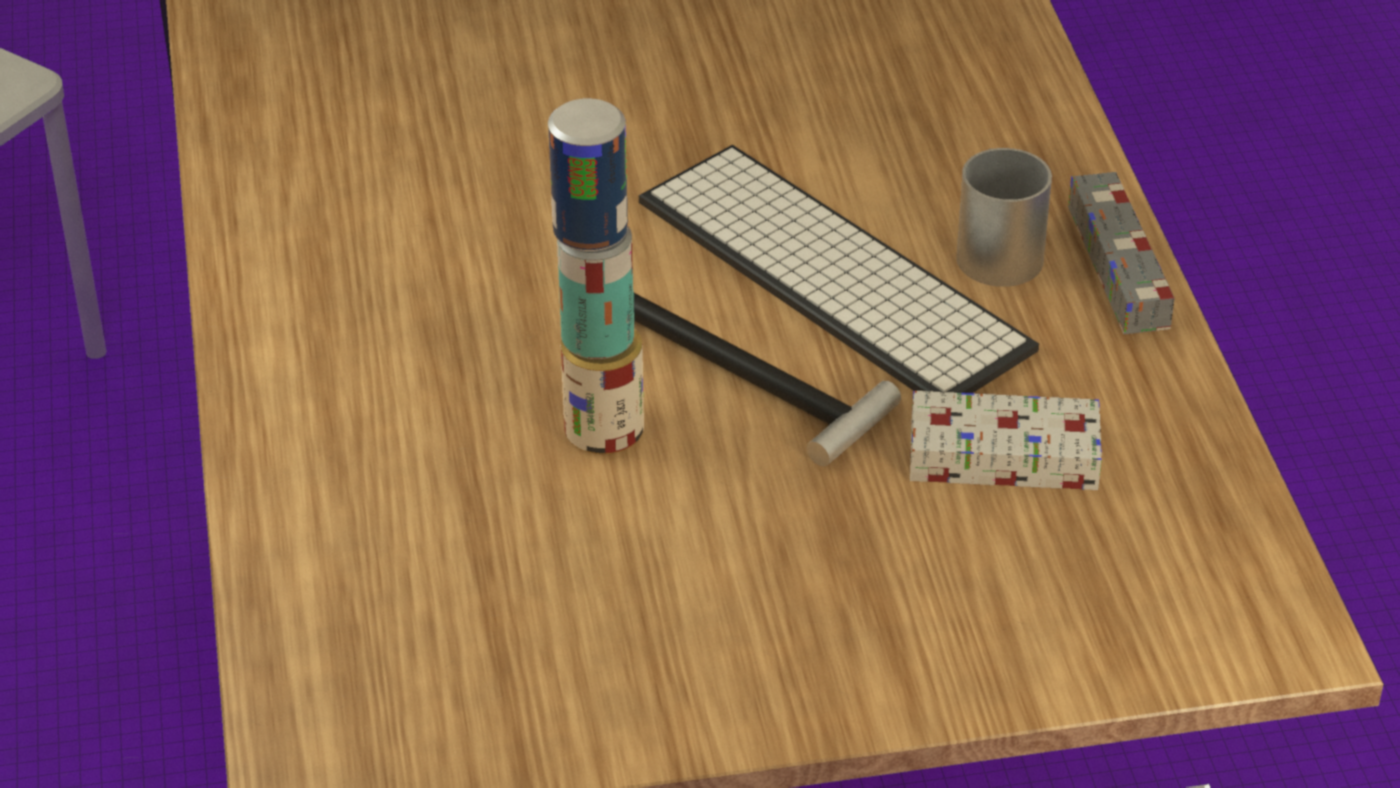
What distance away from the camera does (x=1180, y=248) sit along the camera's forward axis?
14.057 feet

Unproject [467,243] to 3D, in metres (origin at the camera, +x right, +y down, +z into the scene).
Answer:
(-0.233, -0.151, 2.932)

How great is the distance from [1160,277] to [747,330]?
403mm

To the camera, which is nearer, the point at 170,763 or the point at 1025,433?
the point at 1025,433

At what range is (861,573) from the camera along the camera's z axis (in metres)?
2.577

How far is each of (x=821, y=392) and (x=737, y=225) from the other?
0.274 metres

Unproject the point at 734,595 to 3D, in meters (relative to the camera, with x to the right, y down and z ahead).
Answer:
(0.030, 0.176, 2.557)

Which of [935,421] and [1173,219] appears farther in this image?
[1173,219]

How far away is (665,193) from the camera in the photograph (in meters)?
2.966

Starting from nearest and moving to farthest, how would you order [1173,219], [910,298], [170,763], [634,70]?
1. [910,298]
2. [634,70]
3. [170,763]
4. [1173,219]

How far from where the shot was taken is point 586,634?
252.1 cm

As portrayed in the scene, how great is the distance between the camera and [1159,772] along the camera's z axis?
138.53 inches

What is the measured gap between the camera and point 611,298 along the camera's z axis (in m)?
2.579

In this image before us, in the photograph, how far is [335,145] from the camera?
10.031ft

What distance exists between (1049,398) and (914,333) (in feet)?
0.555

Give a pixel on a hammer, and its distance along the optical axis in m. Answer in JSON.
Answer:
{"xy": [777, 382], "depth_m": 2.737}

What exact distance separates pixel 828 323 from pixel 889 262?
0.359ft

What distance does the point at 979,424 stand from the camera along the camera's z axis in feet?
8.746
